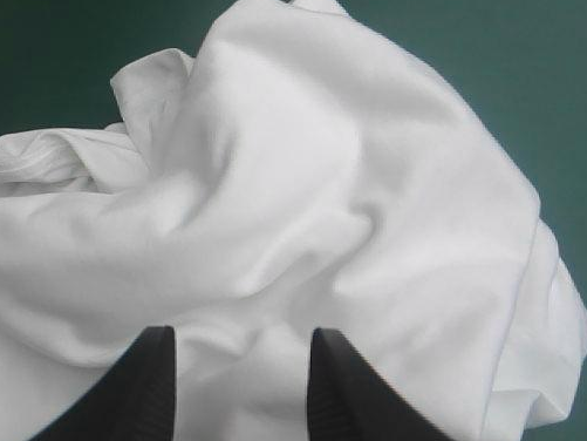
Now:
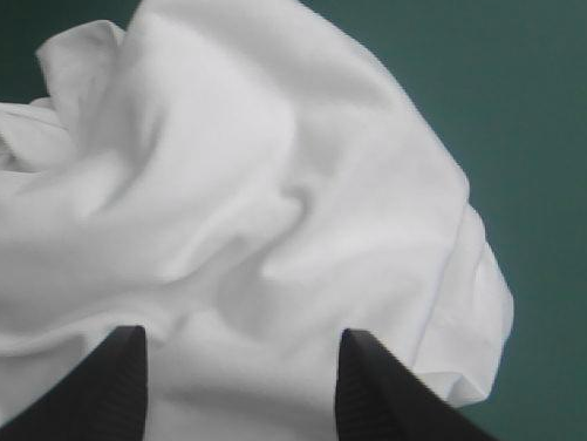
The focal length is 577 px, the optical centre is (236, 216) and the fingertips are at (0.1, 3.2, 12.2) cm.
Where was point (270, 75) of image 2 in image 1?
[334, 95]
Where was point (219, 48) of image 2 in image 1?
[284, 71]
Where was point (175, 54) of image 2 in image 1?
[243, 78]
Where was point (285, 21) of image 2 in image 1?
[348, 42]
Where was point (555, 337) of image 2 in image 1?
out of view
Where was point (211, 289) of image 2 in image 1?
[284, 304]
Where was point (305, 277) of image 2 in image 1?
[377, 293]
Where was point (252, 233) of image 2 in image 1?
[323, 250]
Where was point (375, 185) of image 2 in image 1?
[445, 202]
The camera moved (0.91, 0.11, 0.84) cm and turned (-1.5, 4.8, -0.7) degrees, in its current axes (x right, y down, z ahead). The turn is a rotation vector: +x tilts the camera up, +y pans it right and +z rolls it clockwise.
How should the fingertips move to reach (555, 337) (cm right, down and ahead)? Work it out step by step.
In image 1: out of view, so can't triangulate
Depth ≈ 27.6 cm
Right of the camera ≈ 15.1 cm
Down from the camera ≈ 5.7 cm
From the fingertips = (right, down, depth) - fingertips = (15.1, 5.7, 27.6) - (0.1, 3.2, 12.2) = (15.0, 2.5, 15.4) cm
Between the fingers? no
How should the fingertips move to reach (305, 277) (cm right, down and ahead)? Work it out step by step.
In image 1: (377, 293)
Lens distortion: small
Corrected for the turn = (377, 293) rotated by (1.5, -4.8, 0.7) degrees = (325, 278)
Parallax in x = 325 - 305 = 20 px
Pixels from centre = 325 - 236 = 89 px
Depth = (focal length * move right - pixels from centre * move ahead) / parallax = (577 * 0.91 - 89 * 0.84) / 20 = (525.07 - 74.76) / 20 = 450.31 / 20 = 22.5 cm
Right of the camera = (x - centre x) * depth / focal length = (305 - 236) * 22.5 / 577 = 2.7 cm
Down from the camera = (y - centre y) * depth / focal length = (277 - 216) * 22.5 / 577 = 2.4 cm
From the fingertips = (right, down, depth) - fingertips = (2.7, 2.4, 22.5) - (0.1, 3.2, 12.2) = (2.6, -0.8, 10.3) cm
Between the fingers? no
